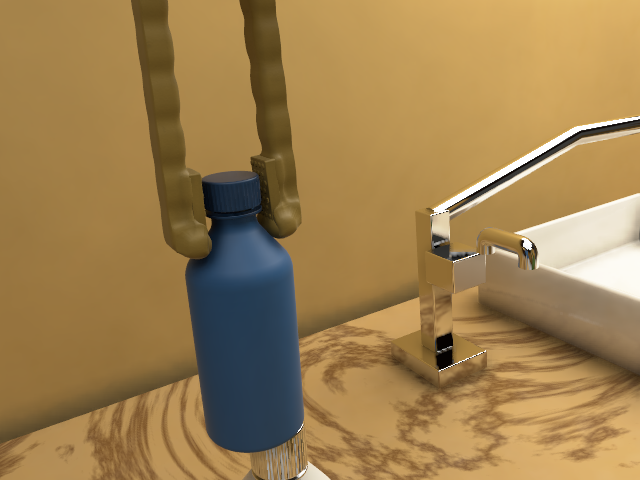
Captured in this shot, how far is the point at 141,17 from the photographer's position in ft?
0.801

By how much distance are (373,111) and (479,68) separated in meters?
0.217

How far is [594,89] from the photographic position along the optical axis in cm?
113.0

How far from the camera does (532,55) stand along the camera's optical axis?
3.387 ft

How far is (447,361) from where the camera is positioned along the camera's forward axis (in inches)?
29.33

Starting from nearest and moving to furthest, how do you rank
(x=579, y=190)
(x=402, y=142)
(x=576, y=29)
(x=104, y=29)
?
1. (x=104, y=29)
2. (x=402, y=142)
3. (x=576, y=29)
4. (x=579, y=190)

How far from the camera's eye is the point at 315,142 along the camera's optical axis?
0.864 metres

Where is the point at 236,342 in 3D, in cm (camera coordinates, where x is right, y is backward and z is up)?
(-4.0, -28.5, -4.9)

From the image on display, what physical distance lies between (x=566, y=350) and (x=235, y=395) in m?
0.620

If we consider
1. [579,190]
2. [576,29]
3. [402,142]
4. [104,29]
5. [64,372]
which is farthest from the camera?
[579,190]

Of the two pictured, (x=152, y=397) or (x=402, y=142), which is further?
(x=402, y=142)

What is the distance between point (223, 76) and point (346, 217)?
283 millimetres

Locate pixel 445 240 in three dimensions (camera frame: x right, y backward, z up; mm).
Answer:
(153, -728, -1)

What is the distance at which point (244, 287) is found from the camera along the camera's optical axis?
0.277m

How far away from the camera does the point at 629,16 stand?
1131 mm

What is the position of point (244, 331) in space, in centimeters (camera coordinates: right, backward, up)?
(-3.6, -28.3, -4.3)

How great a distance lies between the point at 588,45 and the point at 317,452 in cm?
88.7

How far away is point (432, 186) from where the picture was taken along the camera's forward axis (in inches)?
39.01

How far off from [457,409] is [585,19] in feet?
2.537

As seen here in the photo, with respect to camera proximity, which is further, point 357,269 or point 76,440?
point 357,269

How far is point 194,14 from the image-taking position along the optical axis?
740 mm

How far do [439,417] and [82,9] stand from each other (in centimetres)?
61.5

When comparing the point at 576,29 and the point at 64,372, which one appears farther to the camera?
the point at 576,29
